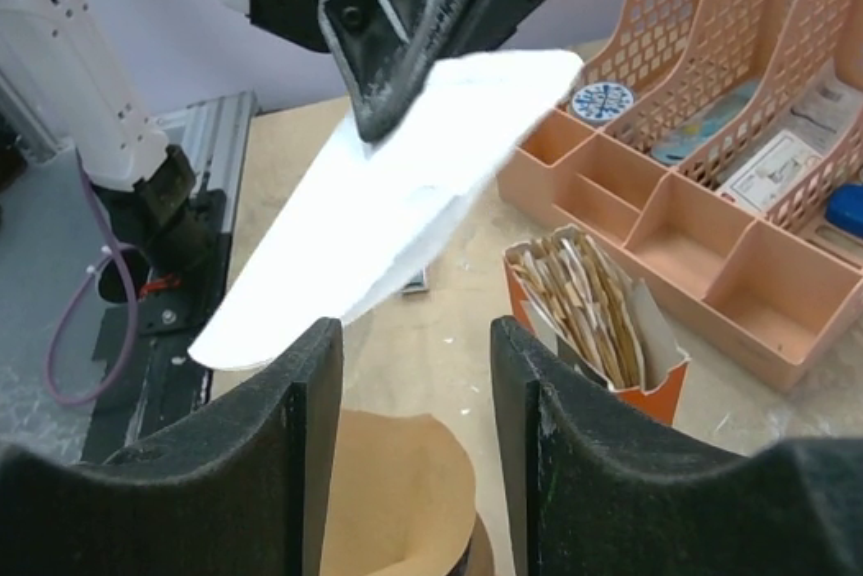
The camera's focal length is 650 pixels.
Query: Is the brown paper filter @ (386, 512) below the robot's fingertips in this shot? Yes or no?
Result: yes
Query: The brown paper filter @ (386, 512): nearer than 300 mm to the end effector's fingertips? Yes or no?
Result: yes
